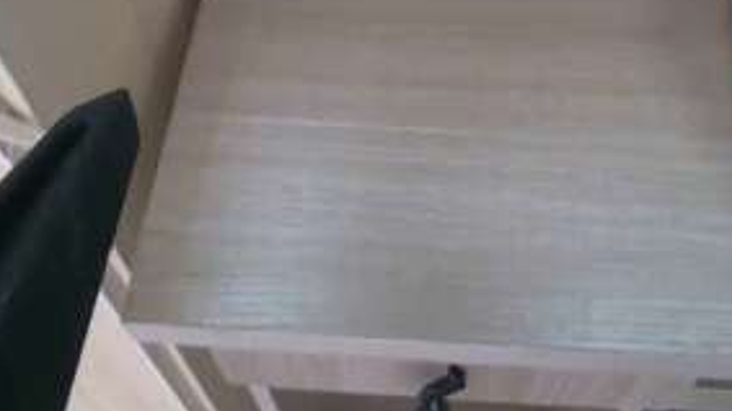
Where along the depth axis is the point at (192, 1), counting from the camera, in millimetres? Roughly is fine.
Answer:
The point at (192, 1) is at a depth of 561 millimetres.
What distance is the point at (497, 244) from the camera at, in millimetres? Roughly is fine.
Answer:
The point at (497, 244) lies at roughly 452 millimetres from the camera.
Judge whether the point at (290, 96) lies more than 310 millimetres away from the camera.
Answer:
Yes.
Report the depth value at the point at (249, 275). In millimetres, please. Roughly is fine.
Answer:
The z-distance from the camera to the point at (249, 275) is 447 millimetres.
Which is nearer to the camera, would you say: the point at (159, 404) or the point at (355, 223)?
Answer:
Measured from the camera, the closer of the point at (159, 404) and the point at (355, 223) is the point at (355, 223).
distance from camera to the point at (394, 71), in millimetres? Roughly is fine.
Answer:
The point at (394, 71) sits 511 millimetres from the camera.
